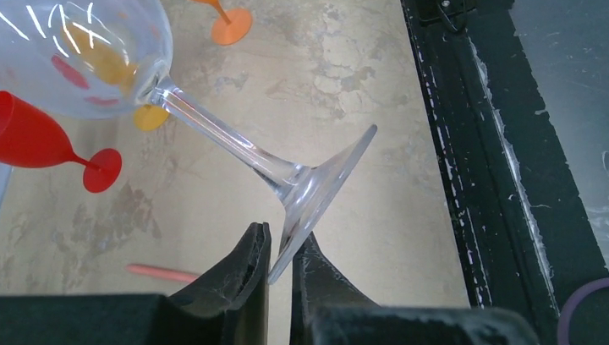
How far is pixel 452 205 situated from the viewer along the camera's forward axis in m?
0.384

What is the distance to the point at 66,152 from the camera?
48.9cm

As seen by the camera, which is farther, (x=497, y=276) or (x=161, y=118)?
(x=161, y=118)

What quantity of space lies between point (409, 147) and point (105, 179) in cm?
44.9

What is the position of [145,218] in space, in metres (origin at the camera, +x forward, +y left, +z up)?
(0.504, 0.221, -0.064)

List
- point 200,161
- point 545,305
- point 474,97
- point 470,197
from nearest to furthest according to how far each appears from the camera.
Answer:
point 545,305
point 470,197
point 474,97
point 200,161

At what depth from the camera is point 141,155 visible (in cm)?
55.0

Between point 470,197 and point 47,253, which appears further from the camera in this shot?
point 47,253

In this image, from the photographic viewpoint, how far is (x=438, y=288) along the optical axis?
1.182 feet

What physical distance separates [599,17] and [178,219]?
556 millimetres

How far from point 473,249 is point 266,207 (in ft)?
0.777

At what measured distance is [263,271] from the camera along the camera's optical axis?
9.7 cm

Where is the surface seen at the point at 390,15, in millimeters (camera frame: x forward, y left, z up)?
(503, -119, 218)

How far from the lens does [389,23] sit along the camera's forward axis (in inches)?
19.63

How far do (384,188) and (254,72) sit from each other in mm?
267

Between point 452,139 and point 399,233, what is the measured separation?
0.123m

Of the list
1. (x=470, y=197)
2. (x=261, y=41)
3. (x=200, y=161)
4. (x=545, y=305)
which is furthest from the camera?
(x=261, y=41)

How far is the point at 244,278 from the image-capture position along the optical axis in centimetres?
8.8

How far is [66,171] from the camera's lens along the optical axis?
1.942 ft

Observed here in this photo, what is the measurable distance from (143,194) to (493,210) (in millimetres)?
451

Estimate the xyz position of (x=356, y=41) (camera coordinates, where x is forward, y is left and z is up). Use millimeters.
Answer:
(504, -72, 181)

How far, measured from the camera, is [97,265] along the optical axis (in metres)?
0.501
